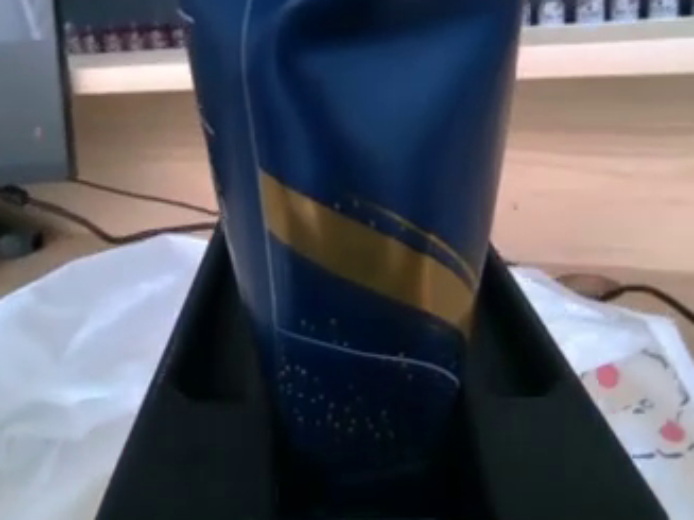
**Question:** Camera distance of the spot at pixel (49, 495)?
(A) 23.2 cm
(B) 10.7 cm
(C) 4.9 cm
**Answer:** A

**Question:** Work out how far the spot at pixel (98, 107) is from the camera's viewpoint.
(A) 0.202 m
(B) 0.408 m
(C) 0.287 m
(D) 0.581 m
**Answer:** D

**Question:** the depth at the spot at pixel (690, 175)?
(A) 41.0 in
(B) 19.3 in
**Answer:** B

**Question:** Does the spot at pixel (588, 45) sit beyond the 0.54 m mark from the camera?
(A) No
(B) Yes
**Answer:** A

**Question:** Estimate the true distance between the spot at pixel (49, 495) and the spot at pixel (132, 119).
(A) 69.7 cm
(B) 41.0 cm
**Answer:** B

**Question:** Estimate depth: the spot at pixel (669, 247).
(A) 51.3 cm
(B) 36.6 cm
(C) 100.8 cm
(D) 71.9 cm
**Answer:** A

